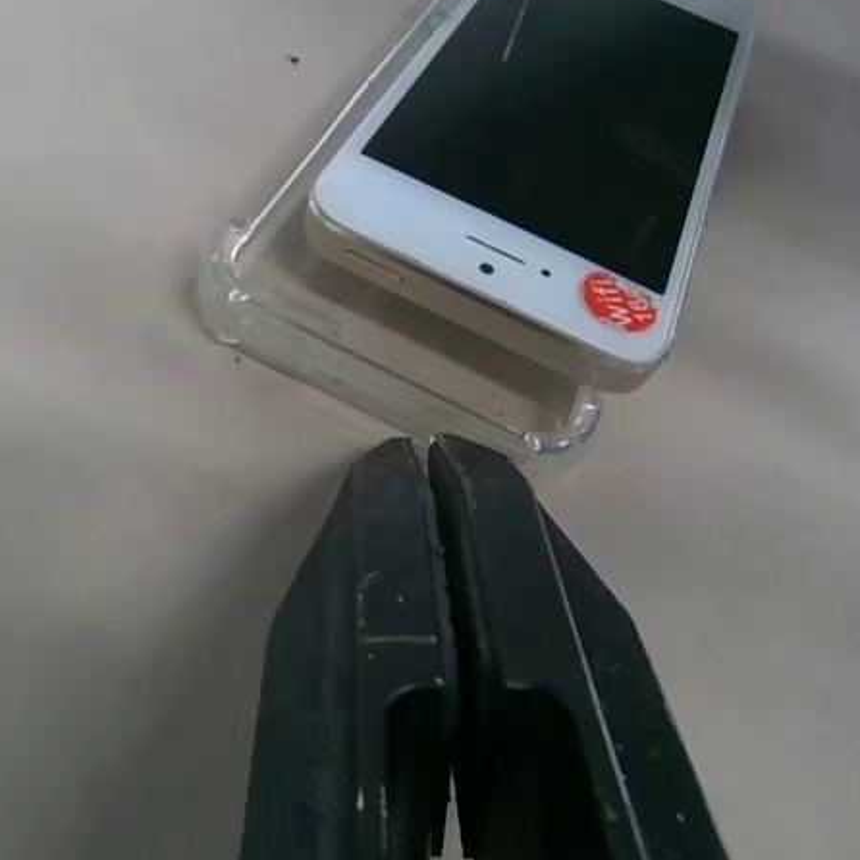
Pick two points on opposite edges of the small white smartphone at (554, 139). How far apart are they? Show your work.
True span ≈ 5.5 cm
Edges: (406, 70), (705, 210)
Span in pixels = √((705 - 406)² + (210 - 70)²) = 330 px
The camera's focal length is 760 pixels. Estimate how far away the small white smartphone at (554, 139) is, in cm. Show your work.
Depth = focal length × true span / span in pixels = 760 × 5.5 / 330 = 12.7 cm
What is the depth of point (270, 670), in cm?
6.2
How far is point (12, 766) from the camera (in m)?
0.079
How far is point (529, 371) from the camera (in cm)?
11.7
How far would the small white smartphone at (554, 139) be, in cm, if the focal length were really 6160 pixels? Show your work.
Depth = focal length × true span / span in pixels = 6160 × 5.5 / 330 = 102.7 cm
